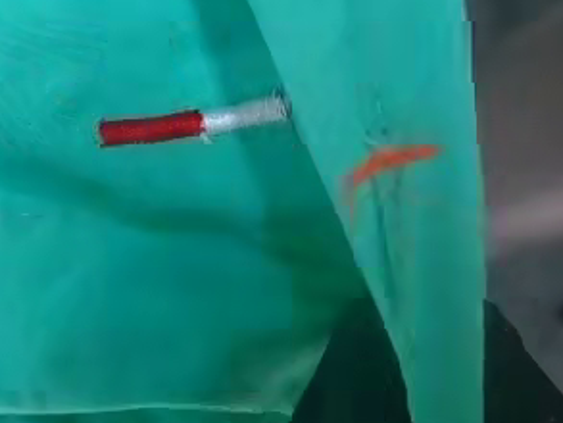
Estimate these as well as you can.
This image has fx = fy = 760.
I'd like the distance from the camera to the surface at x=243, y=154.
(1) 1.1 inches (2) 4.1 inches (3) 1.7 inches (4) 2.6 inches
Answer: (2)
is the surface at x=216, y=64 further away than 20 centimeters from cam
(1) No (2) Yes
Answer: (1)
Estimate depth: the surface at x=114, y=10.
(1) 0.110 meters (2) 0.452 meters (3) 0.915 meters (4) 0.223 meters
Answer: (1)
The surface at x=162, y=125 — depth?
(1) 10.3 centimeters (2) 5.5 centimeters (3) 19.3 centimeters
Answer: (1)
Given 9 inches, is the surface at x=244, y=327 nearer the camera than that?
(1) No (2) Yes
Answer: (2)
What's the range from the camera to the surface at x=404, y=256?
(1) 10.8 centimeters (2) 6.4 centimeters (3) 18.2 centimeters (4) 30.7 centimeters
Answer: (2)
